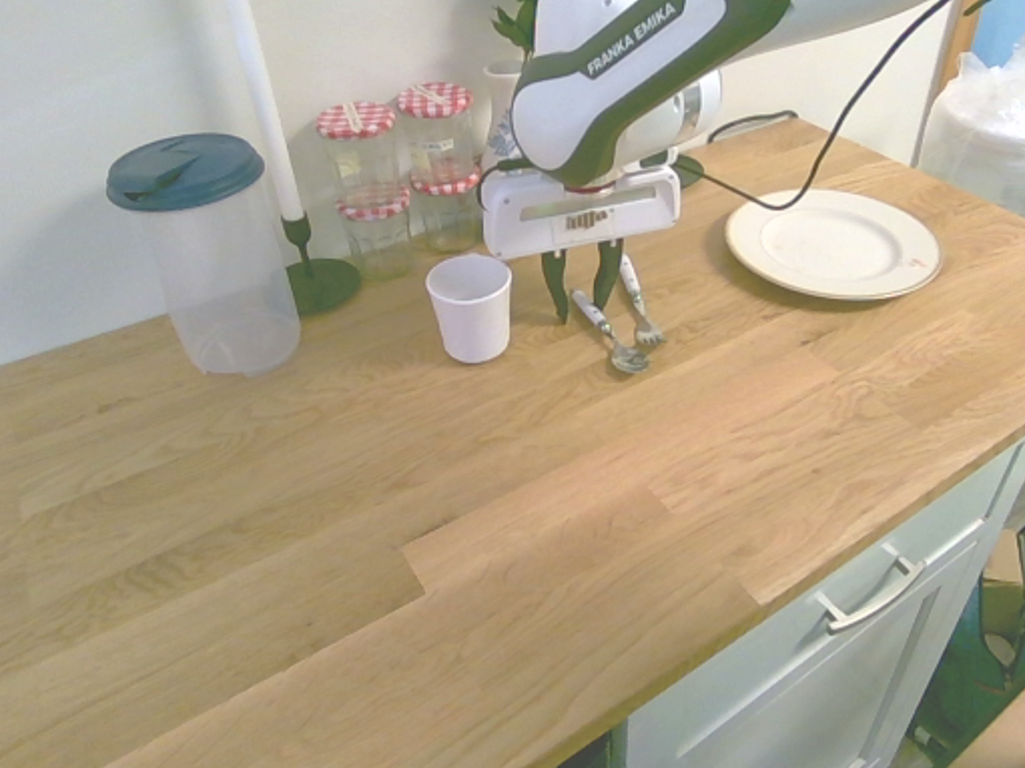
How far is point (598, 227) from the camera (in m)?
0.779
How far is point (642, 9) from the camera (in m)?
0.486
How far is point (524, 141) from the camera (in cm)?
58.6
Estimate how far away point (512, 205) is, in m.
0.731
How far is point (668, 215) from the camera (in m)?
0.801
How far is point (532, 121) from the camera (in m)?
0.570
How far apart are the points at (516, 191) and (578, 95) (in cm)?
19.7
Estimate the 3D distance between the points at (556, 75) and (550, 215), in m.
0.216
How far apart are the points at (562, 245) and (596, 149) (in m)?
0.227
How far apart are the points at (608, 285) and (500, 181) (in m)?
0.174
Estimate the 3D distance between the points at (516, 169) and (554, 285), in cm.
13.6
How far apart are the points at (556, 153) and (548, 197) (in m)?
0.171
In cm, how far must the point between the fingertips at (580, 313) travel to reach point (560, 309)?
3.5
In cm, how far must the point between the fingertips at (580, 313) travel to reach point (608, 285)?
4.8
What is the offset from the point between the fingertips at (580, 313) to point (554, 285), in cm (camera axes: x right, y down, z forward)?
-2.7, -2.8, -4.8
